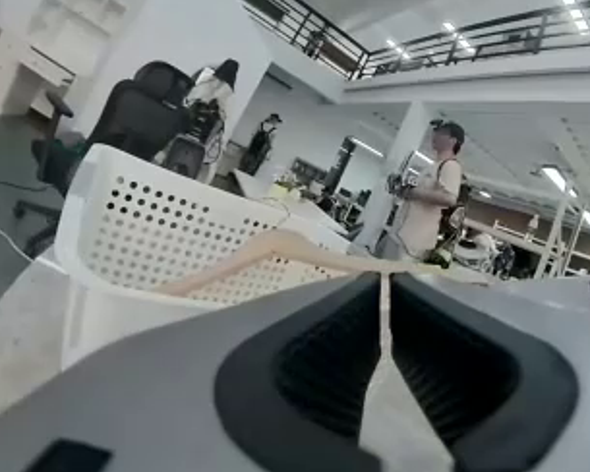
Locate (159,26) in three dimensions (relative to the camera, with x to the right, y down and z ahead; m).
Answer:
(-1.675, -2.168, 2.724)

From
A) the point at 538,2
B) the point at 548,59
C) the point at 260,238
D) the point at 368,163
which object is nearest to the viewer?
the point at 260,238

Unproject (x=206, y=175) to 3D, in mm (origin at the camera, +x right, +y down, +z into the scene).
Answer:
(-985, -623, 3237)

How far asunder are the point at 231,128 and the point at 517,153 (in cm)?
444.4

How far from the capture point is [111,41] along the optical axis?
263.2 cm

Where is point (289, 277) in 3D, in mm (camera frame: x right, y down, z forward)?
(-10, 69, 514)

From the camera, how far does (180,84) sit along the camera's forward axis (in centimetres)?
132.4

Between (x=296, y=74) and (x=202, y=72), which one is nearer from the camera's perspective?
(x=202, y=72)

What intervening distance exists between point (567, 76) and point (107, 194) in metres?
3.047

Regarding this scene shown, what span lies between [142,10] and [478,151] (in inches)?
213.58

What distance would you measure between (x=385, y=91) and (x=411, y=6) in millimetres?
2852

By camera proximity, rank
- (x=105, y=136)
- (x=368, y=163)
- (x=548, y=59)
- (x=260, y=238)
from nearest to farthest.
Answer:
(x=260, y=238)
(x=105, y=136)
(x=548, y=59)
(x=368, y=163)

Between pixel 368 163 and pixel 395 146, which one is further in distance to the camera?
pixel 368 163

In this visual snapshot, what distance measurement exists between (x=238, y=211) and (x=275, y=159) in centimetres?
554.2

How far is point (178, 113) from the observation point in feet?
4.733

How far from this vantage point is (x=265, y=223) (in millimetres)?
464

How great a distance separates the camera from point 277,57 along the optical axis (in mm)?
4289

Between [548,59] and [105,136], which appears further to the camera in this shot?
[548,59]

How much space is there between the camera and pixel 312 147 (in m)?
5.937

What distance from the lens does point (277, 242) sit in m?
0.411

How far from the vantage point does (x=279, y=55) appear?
4287mm

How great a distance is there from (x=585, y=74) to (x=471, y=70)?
1284 millimetres

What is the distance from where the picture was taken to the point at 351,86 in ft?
15.639
